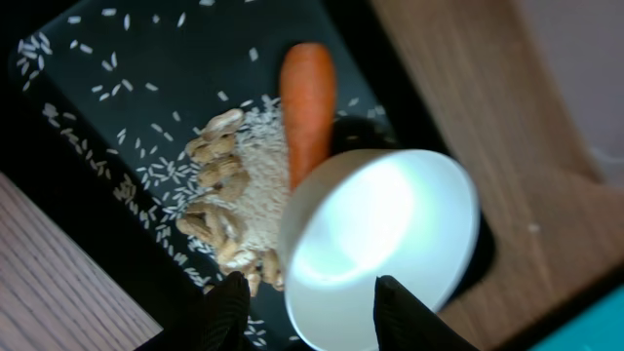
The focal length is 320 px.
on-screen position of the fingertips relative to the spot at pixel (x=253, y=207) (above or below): below
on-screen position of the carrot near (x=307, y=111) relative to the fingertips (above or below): above
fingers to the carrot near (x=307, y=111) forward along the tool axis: 4.2 in
